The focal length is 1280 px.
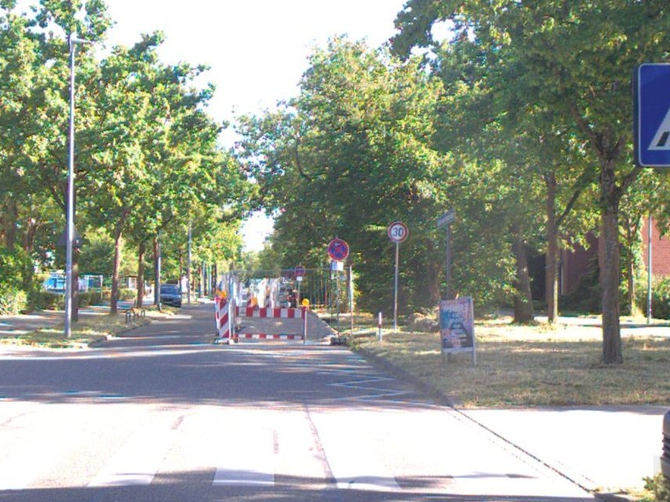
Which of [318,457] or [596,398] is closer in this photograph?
[318,457]

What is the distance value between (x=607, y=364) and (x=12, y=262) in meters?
43.9

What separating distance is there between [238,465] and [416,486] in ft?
5.55

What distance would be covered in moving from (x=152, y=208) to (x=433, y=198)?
2000cm

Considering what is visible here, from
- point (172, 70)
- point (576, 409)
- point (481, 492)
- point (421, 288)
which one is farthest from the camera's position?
point (421, 288)

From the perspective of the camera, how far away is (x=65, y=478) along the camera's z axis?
33.5 ft

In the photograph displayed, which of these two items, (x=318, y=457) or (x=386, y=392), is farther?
(x=386, y=392)

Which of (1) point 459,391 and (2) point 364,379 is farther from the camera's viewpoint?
(2) point 364,379

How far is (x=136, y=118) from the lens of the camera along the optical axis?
138ft

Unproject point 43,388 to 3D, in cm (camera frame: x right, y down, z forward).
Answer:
(-458, 205, 1987)

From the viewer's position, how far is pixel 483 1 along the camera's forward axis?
17979mm

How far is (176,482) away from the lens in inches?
387

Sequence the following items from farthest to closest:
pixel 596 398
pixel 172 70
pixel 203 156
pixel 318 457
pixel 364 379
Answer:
pixel 203 156 > pixel 172 70 > pixel 364 379 > pixel 596 398 > pixel 318 457

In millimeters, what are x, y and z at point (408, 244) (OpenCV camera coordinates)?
(2498, -192, 43701)

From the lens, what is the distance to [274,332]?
121 ft

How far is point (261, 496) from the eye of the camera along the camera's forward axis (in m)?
9.23

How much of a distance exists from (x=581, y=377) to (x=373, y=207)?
99.3 feet

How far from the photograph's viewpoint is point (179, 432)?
43.3 ft

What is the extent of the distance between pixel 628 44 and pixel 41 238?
5949cm

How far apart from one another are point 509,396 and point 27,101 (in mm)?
29201

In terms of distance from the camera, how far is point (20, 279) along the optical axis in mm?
61305

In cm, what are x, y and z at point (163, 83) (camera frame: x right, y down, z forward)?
(-631, -587, 4692)

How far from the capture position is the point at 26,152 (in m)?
40.8
